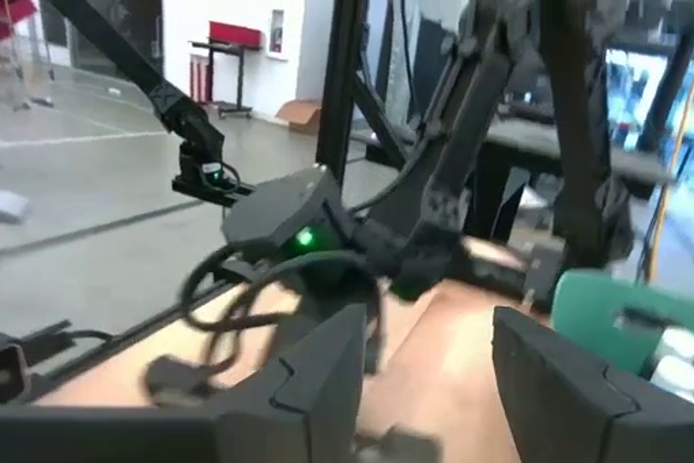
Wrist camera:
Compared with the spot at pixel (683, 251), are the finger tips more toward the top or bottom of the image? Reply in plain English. The finger tips are nearer the bottom of the image than the spot at pixel (683, 251).
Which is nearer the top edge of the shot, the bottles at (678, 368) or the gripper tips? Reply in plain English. The gripper tips are closer to the top edge than the bottles at (678, 368).
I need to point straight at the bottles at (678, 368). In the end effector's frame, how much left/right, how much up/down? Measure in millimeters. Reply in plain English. To line the gripper up with the bottles at (678, 368) in its own frame, it should move 185 millimeters right and 128 millimeters down.
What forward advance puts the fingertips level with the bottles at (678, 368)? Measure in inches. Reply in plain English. In the pointing direction, the distance still to close between the jaws and the bottles at (678, 368) is 6.2 inches.
